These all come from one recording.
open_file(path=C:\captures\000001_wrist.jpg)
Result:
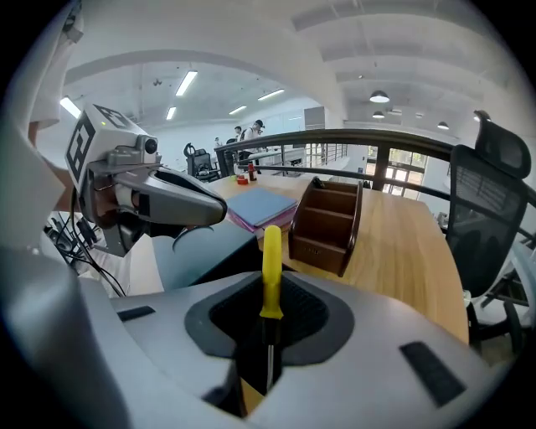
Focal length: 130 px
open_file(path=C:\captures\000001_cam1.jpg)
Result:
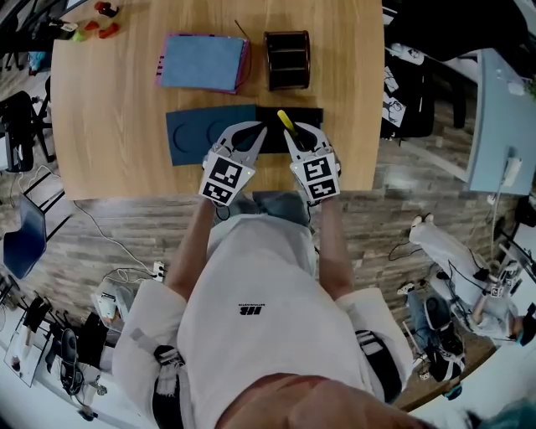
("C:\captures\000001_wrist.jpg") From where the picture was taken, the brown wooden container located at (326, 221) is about 20.9 centimeters away.
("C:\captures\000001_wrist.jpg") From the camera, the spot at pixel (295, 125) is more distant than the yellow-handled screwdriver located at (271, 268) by 445.8 centimeters.
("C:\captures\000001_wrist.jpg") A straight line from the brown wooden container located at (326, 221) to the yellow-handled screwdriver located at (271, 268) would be 14.2 centimeters long.
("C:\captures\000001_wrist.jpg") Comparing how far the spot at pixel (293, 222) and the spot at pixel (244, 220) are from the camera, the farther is the spot at pixel (244, 220).
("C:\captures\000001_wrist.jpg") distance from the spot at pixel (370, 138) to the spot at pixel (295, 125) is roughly 521.1 centimeters
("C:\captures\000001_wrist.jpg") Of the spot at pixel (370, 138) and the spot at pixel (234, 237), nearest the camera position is the spot at pixel (234, 237).
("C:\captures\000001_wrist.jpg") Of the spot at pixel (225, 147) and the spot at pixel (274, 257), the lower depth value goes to the spot at pixel (274, 257).
